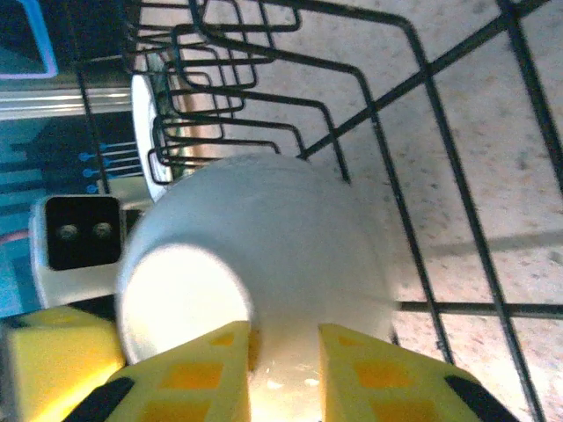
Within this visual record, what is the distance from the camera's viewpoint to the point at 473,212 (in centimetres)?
12.8

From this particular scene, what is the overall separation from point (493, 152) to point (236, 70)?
0.713 ft

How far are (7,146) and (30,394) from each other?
781 mm

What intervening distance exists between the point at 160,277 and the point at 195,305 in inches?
0.56

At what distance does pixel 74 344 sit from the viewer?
4.68 inches

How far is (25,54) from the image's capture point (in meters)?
0.587

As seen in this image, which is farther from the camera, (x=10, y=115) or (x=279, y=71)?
(x=10, y=115)

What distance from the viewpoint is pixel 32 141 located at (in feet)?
2.349

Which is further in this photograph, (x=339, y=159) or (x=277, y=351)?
(x=339, y=159)

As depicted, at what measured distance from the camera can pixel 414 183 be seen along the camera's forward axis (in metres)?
0.149

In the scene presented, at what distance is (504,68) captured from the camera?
0.109 meters

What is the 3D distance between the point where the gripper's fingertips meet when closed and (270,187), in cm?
4.4

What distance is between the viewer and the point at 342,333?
8.2cm

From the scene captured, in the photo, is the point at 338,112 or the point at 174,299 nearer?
the point at 174,299

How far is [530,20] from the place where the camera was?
0.101 m

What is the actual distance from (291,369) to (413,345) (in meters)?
0.103

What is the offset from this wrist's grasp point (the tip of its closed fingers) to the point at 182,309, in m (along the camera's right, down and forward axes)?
(-0.030, -0.007, 0.006)

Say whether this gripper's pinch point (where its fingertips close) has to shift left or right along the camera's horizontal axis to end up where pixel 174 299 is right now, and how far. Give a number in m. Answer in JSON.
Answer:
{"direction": "left", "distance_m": 0.033}

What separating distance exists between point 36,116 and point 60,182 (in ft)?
0.476

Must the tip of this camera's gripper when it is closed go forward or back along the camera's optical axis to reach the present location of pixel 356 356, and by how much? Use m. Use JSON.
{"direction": "back", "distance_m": 0.021}

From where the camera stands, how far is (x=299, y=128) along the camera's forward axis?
21.8 cm

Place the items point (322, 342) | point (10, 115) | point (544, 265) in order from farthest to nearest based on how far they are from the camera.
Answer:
1. point (10, 115)
2. point (544, 265)
3. point (322, 342)

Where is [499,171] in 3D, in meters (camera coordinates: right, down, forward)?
(0.074, -0.015, 0.117)

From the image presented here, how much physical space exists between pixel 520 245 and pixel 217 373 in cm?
10.7

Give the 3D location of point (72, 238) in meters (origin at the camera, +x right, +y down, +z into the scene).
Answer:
(-0.117, 0.014, 0.191)

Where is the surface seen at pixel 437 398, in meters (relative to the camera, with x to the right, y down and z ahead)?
(0.026, 0.031, 0.057)

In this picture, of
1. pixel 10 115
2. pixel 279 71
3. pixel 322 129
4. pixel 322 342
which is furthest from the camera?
pixel 10 115
